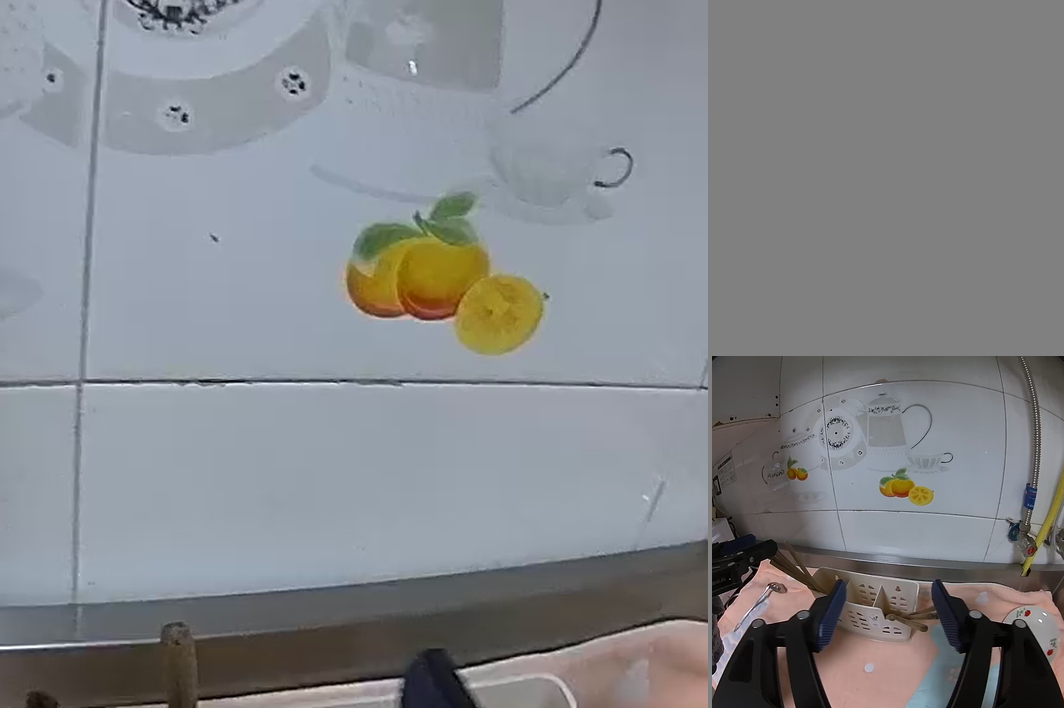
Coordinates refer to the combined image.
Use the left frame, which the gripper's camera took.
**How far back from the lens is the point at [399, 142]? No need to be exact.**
0.30 meters

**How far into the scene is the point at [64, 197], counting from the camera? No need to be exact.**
0.26 meters

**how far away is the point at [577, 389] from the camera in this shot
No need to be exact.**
0.39 meters

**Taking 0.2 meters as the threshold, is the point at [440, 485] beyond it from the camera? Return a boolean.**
True

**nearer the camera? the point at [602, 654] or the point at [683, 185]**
The point at [683, 185]

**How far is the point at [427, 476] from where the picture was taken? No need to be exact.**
0.38 meters

